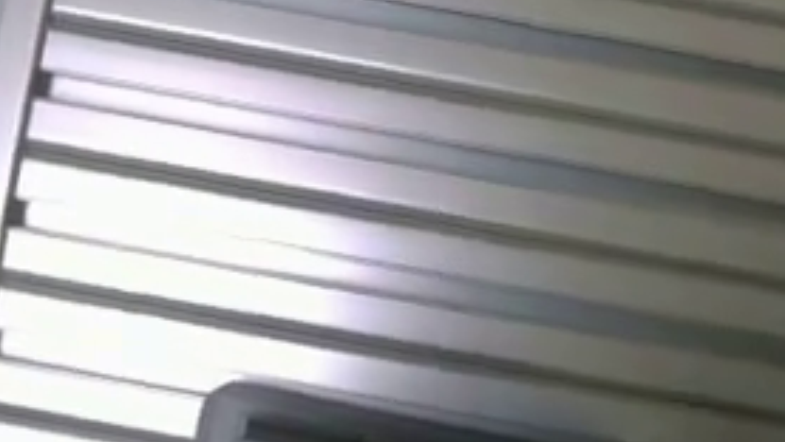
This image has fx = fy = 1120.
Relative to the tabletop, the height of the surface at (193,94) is 0.0 centimeters.
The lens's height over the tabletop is 33.5 centimeters.
